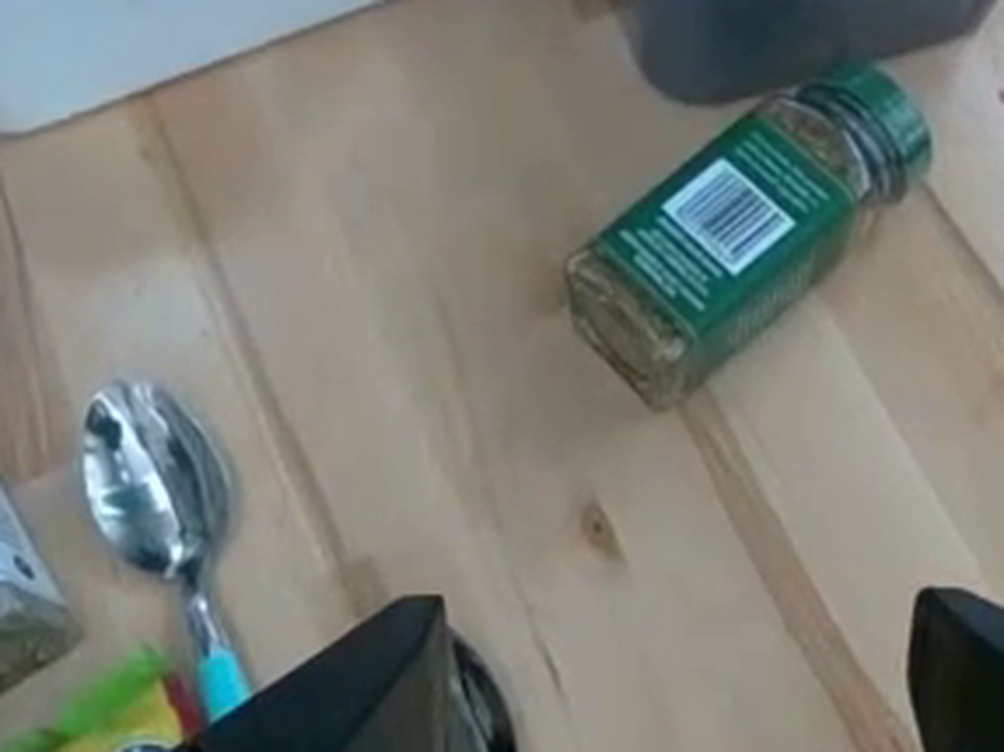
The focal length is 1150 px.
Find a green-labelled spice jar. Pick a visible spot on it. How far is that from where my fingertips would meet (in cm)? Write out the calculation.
Where the fingertips would meet: at (705, 654), depth ~ 10.9 cm
Green-labelled spice jar: at (739, 225), depth ~ 30.7 cm
Ahead = object depth - fingertip depth = 30.7 - 10.9 = 19.8 cm
Right of the fingertips ~ 2.8 cm
Down from the fingertips ~ -8.2 cm
Straight-line distance = sqrt(ahead**2 + right**2 + down**2) = sqrt(19.8**2 + 2.8**2 + (-8.2)**2) = 21.6 cm
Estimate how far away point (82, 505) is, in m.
0.33
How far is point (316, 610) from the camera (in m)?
0.32
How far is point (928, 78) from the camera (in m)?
0.37
